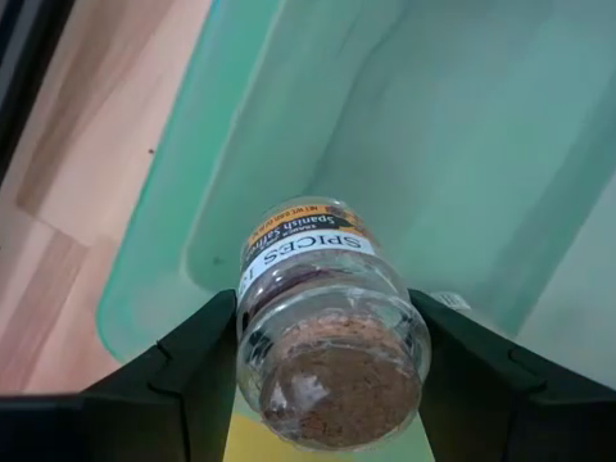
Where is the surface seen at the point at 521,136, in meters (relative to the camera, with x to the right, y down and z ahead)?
(0.095, -0.042, 0.191)

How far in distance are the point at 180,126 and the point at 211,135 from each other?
15mm

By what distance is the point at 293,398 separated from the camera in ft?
0.240

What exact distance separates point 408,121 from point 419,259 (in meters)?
0.065

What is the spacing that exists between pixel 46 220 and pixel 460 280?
8.13 inches

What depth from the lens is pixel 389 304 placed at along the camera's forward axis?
0.253ft

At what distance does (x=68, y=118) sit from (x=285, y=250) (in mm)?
158

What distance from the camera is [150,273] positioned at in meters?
0.205

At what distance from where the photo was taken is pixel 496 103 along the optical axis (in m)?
0.189

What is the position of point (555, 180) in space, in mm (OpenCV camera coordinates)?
(112, -23, 195)

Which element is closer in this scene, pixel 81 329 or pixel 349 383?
pixel 349 383

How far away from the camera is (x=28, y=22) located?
16.8cm

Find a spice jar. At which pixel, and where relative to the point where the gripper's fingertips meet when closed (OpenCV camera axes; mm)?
(322, 330), offset (-1, -3, -38)

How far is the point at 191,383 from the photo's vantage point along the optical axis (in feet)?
0.201

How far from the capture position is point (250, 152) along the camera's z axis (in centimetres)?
19.3

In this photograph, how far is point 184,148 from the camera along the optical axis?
19.3 cm

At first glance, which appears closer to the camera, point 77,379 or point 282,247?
point 282,247
